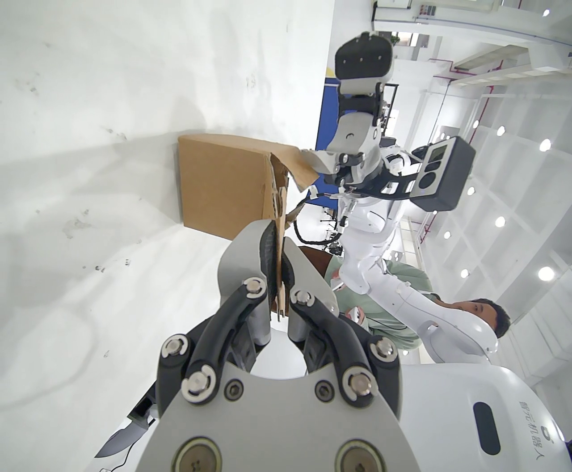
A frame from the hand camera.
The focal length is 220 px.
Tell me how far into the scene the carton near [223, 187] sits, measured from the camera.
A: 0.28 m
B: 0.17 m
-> B
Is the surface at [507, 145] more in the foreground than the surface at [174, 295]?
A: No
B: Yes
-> A
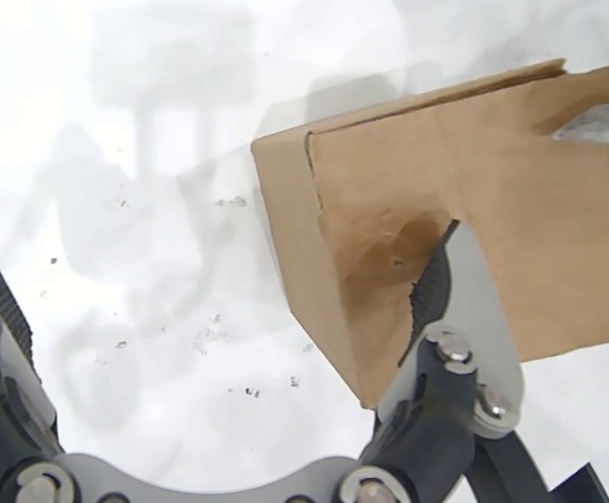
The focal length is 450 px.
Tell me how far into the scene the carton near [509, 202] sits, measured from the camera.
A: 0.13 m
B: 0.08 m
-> A
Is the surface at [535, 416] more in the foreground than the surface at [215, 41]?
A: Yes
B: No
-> B
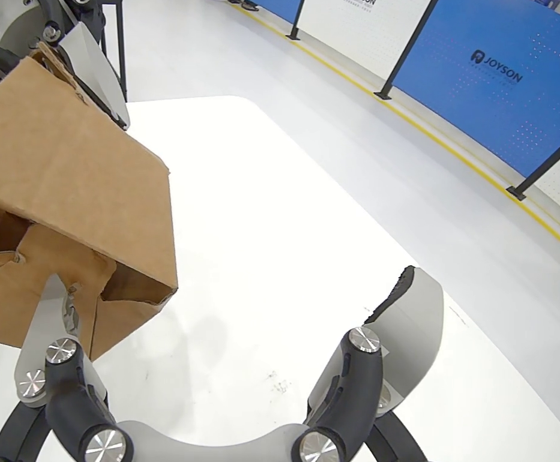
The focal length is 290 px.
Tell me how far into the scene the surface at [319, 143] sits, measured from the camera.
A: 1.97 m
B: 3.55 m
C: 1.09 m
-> A
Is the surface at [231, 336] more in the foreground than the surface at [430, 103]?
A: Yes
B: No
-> A
